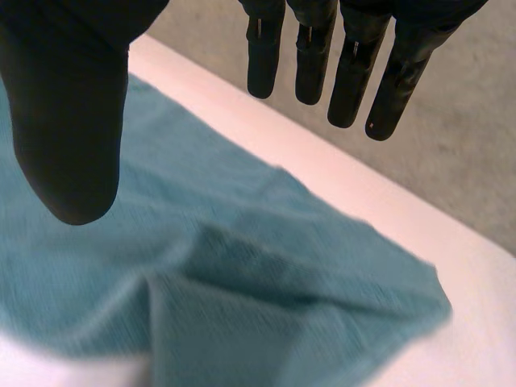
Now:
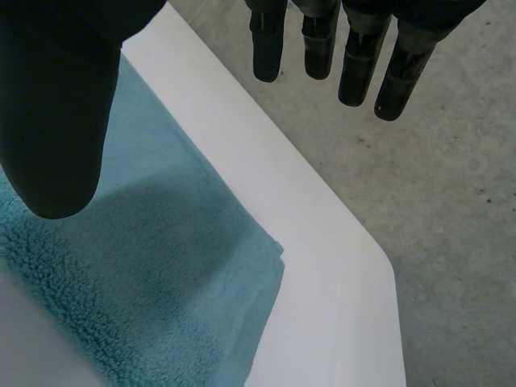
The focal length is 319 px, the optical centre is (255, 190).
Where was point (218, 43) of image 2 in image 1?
[282, 104]
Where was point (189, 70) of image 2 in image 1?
[269, 136]
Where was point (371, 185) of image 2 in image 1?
[469, 187]
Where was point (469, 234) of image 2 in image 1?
out of view
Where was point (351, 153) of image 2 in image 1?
[437, 163]
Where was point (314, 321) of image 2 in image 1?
[461, 338]
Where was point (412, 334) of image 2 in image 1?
out of view
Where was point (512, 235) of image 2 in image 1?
out of view
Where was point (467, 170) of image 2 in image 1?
out of view
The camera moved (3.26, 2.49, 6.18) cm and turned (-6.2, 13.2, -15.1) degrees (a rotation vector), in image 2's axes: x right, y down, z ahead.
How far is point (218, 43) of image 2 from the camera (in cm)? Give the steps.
Same point in image 1: (282, 104)
Lens distortion: small
Corrected for the turn = (282, 104) rotated by (6.2, -13.2, 15.1) degrees = (236, 67)
Disparity in y = 67 - 43 = 24 px
Pixels from centre = 67 - 190 = -123 px
Depth = (focal length * move down - pixels from centre * move ahead) / disparity = (319 * 2.49 - (-123) * 6.18) / 24 = (794.31 - (-760.14)) / 24 = 1554.45 / 24 = 64.8 cm
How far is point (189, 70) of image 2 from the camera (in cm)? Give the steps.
Same point in image 1: (269, 136)
Lens distortion: small
Corrected for the turn = (269, 136) rotated by (6.2, -13.2, 15.1) degrees = (214, 95)
Disparity in x = 214 - 189 = 25 px
Pixels from centre = 214 - 255 = -41 px
Depth = (focal length * move right - pixels from centre * move ahead) / disparity = (319 * 3.26 - (-41) * 6.18) / 25 = (1039.94 - (-253.38)) / 25 = 1293.32 / 25 = 51.7 cm
